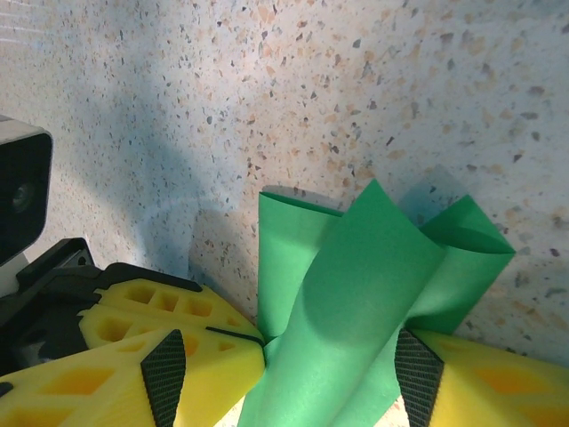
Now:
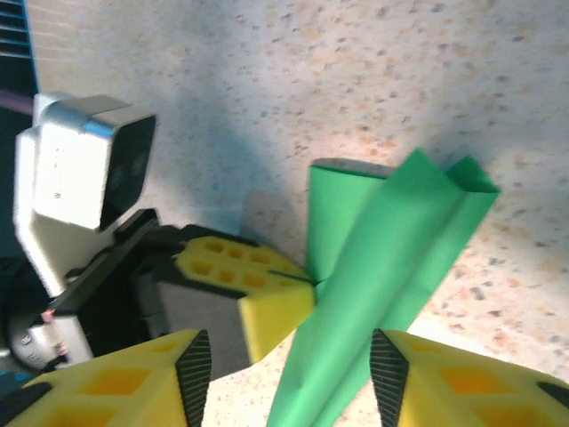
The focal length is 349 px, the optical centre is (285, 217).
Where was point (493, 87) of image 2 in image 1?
[523, 103]
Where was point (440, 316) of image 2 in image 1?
hidden
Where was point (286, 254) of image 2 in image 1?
[239, 296]
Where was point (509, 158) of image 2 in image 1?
[543, 212]
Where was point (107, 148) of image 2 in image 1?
out of view
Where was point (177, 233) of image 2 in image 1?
[96, 276]
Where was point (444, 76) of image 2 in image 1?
[447, 82]
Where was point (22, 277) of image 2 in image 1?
out of view
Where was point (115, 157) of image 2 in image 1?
out of view
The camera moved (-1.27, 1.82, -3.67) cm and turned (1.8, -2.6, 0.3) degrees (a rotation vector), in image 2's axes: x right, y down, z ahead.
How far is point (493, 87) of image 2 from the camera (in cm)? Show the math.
In image 1: (523, 103)
Lens distortion: small
Without the rotation = (523, 103) rotated by (-1.8, 2.6, -0.3) degrees = (544, 110)
Parallax in x = 544 − 493 = 51 px
Pixels from centre = 544 − 285 = 259 px
Depth = (focal length × move right − pixels from centre × move ahead) / parallax = (349 × (-1.27) − 259 × (-3.67)) / 51 = (-443.23 − (-950.53)) / 51 = 507.3 / 51 = 9.9 cm
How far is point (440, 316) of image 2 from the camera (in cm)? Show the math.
In image 1: hidden, so can't triangulate
Estimated depth ≈ 12.6 cm
